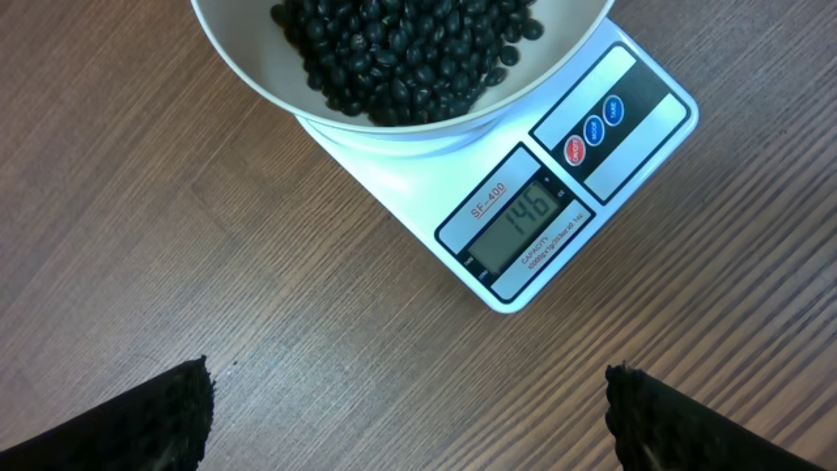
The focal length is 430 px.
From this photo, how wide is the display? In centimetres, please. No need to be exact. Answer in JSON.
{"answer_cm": 2}
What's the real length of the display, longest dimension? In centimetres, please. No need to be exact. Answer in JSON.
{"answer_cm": 5}
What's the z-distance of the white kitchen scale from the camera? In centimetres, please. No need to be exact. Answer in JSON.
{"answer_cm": 22}
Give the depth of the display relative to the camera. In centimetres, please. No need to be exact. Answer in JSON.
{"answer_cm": 22}
